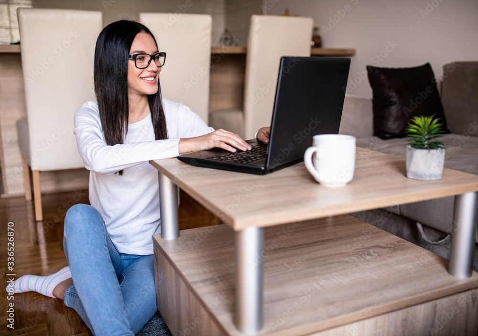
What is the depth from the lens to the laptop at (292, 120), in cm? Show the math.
Edge pixels: (178, 158), (349, 58)
True span across the view ≈ 38.1 cm
Span in pixels = √((349 − 178)² + (158 − 58)²) = 198 px
Focal length ≈ 420 px
Depth = focal length × true span / span in pixels = 420 × 38.1 / 198 = 80.8 cm
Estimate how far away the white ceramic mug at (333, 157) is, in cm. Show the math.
Edge pixels: (329, 134), (329, 187)
True span across the view ≈ 8.6 cm
Span in pixels = 187 − 134 = 53 px
Depth = focal length × true span / span in pixels = 420 × 8.6 / 53 = 68.2 cm
